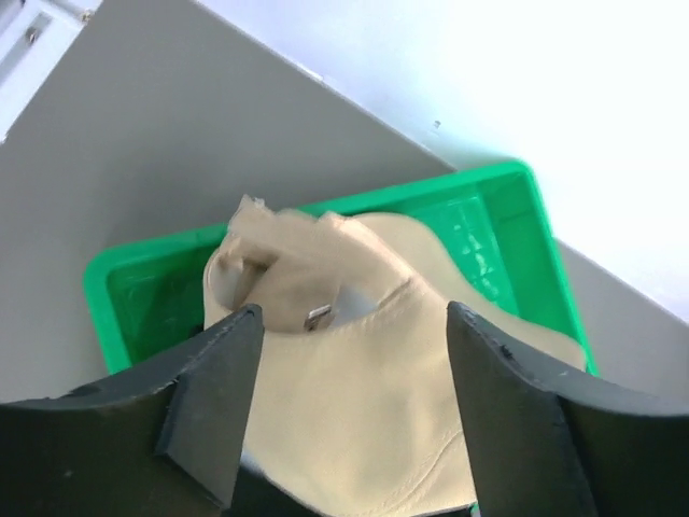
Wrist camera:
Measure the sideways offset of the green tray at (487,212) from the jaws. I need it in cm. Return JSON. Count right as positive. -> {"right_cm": 13.9}
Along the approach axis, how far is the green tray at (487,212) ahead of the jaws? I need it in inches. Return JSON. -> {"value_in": 9.3}
